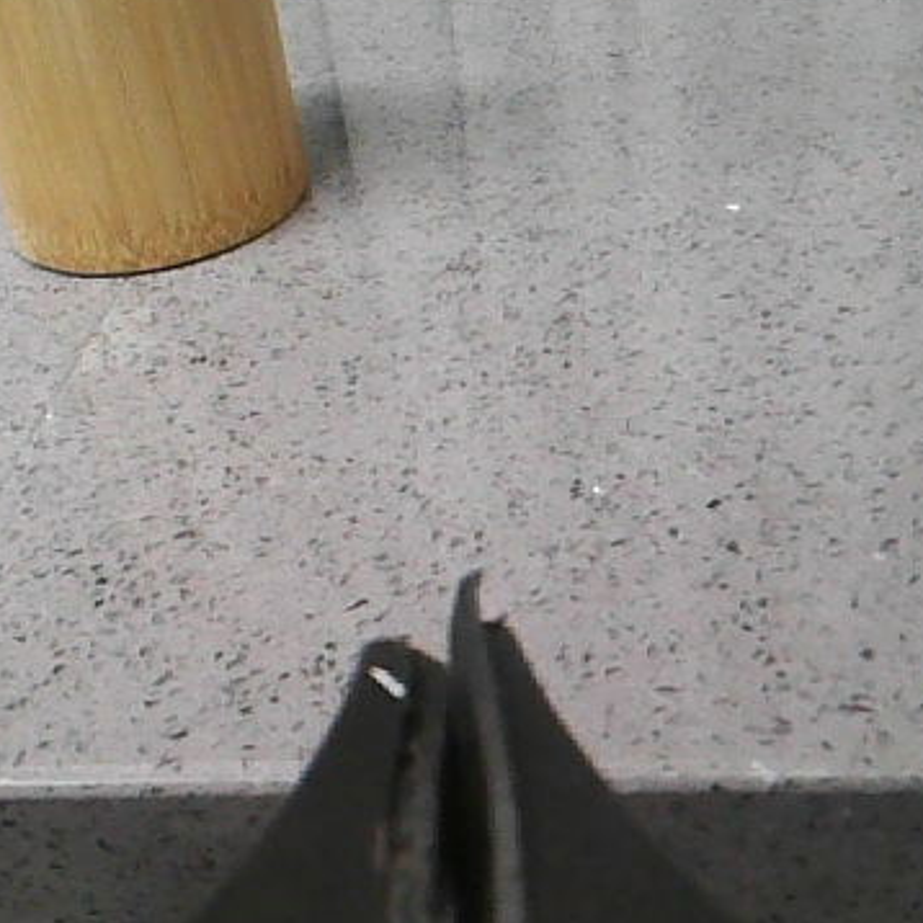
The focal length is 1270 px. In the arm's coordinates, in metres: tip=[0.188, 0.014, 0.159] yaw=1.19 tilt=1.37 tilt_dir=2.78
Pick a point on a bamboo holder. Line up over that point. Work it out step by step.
Bamboo holder: at (94, 16)
Spot straight below the gripper: below the picture
Error right in the picture: about -0.071 m
Error up in the picture: about 0.199 m
Picture right, in the arm's axes = (cos(yaw), sin(yaw)) = (cos(1.19), sin(1.19)) = (0.372, 0.928)
Picture up, in the arm's axes = (-sin(yaw), cos(yaw)) = (-0.928, 0.372)
Move = error right * picture right + error up * picture up = -0.071 * (0.372, 0.928) + 0.199 * (-0.928, 0.372) = (-0.211, 0.008) m
New position = tip + move = (0.188, 0.014) + (-0.211, 0.008) = (-0.023, 0.022) m
Length of the move = sqrt((-0.211)^2 + 0.008^2) = 0.211 m
Lined up already (within 0.02 m)? 0.211 >= 0.02, so no
